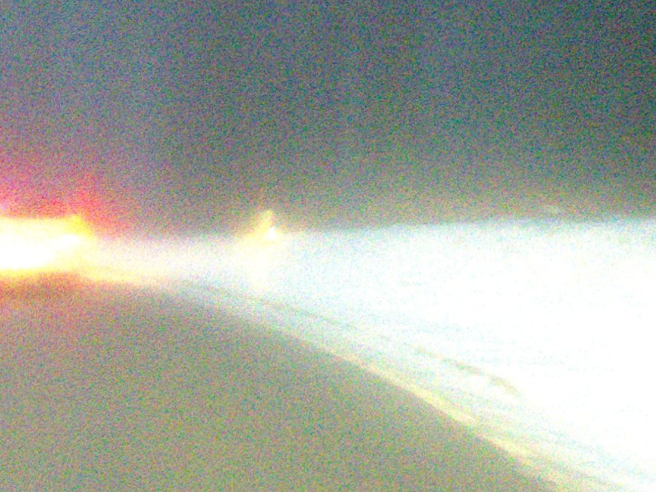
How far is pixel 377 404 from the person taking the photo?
1623cm

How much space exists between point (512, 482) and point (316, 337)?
10.8m

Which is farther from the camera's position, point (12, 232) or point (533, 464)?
point (12, 232)

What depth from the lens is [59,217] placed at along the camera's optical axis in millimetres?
29418

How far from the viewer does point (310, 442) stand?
14.1 metres

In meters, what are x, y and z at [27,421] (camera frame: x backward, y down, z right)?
(-14.58, 1.00, -1.72)

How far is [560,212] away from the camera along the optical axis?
31237 mm

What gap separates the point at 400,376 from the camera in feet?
59.1

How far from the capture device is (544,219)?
31.5 meters

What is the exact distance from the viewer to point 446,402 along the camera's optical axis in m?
16.4

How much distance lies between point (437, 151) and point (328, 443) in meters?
31.8

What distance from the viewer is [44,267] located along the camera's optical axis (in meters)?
29.4

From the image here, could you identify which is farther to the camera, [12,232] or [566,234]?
[12,232]

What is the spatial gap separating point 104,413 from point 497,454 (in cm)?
320

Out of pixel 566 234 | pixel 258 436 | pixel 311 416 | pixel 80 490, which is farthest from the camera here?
pixel 566 234

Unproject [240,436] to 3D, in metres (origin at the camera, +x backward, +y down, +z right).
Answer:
(-13.89, 1.03, -0.48)

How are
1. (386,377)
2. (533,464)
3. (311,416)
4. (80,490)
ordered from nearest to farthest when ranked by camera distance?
1. (80,490)
2. (533,464)
3. (311,416)
4. (386,377)

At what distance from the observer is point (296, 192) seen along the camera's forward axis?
29979 mm

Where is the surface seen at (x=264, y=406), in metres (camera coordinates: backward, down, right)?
(-15.05, 0.94, -0.37)

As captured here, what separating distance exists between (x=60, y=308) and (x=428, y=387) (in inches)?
488

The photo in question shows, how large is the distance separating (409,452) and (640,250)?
1108cm

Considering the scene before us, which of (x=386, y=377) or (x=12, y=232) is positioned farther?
(x=12, y=232)

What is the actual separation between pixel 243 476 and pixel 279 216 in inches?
698
